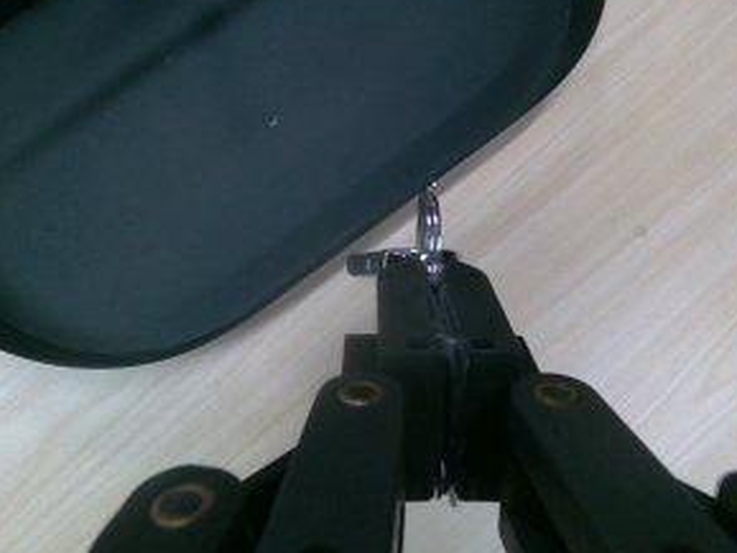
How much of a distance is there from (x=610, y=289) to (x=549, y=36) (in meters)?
0.119

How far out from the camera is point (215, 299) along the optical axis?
0.730 ft

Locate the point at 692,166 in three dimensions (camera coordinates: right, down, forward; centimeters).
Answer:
(15.6, -5.3, 26.3)

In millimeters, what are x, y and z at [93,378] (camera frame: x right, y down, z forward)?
(-107, 40, 214)

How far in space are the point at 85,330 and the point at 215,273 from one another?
54 millimetres

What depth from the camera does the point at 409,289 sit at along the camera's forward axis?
0.340ft

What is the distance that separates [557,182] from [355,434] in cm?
21.4

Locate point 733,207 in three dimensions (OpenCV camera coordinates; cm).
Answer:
(17.8, -3.4, 26.6)

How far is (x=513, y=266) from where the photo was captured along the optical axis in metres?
0.246

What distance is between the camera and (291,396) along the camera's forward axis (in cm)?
22.7

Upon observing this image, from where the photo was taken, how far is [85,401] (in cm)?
21.3

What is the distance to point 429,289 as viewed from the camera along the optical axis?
106 millimetres

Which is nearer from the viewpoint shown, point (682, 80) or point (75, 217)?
point (75, 217)

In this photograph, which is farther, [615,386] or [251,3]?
[615,386]

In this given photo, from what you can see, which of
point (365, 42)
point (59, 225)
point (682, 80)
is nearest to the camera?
point (59, 225)

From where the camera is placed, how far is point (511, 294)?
0.245m

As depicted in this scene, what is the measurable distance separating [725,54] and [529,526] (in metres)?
0.287

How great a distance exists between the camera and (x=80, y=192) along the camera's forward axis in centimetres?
21.5

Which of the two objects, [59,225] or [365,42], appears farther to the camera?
[365,42]

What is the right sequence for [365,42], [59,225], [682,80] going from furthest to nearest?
[682,80] > [365,42] > [59,225]

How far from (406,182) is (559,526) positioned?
0.624 feet

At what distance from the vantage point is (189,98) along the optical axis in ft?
0.729

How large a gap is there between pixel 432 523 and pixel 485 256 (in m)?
0.118
